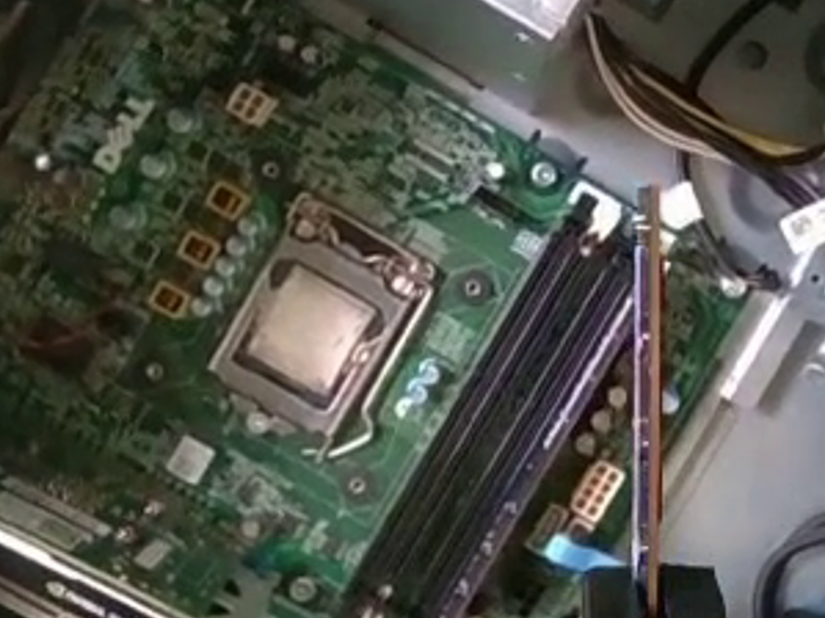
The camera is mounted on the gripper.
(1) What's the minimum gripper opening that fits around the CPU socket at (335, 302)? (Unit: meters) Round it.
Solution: Around 0.05m across.
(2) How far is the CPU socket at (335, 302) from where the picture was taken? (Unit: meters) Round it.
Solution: Maybe 0.35m.
